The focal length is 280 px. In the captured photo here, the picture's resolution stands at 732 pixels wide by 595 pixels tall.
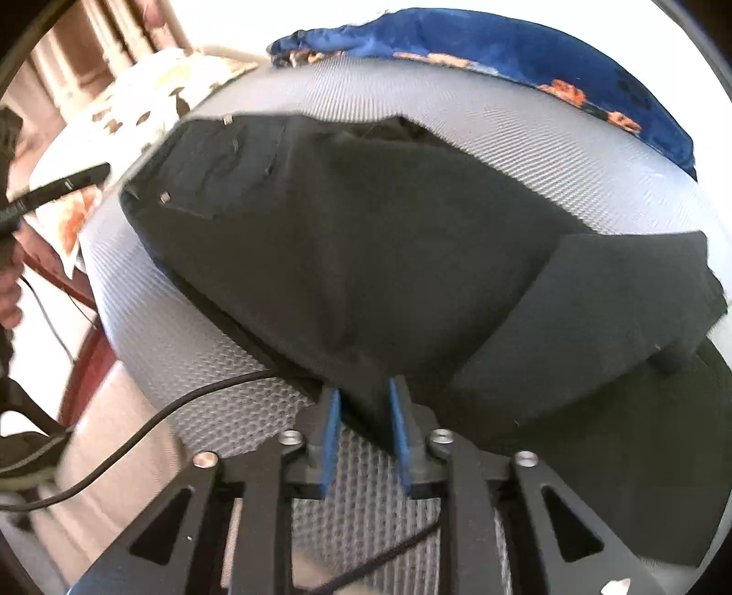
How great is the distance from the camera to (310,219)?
173mm

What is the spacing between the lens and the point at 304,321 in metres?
0.15

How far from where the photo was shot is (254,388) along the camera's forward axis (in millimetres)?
147

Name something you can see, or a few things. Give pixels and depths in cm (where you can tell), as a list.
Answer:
- black cable (142, 434)
- pants (389, 238): 16.0 cm
- mattress (526, 123): 22.6 cm

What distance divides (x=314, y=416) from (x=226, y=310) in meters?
0.10

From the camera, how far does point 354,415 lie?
128 mm

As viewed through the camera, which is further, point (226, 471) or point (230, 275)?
point (230, 275)

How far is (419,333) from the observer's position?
0.14 metres

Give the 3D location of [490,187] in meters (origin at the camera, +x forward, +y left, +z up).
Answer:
(0.166, -0.084, 0.083)

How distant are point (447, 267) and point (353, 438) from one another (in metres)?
0.10

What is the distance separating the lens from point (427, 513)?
10.6 cm

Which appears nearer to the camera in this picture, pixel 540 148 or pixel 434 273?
pixel 434 273

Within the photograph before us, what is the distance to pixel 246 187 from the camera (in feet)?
0.66

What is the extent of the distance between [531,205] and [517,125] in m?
0.15

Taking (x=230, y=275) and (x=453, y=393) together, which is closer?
(x=453, y=393)

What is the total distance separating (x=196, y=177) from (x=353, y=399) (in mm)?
251

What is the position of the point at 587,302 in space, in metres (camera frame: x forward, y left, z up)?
(0.121, -0.123, 0.004)

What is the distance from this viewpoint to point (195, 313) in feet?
0.57
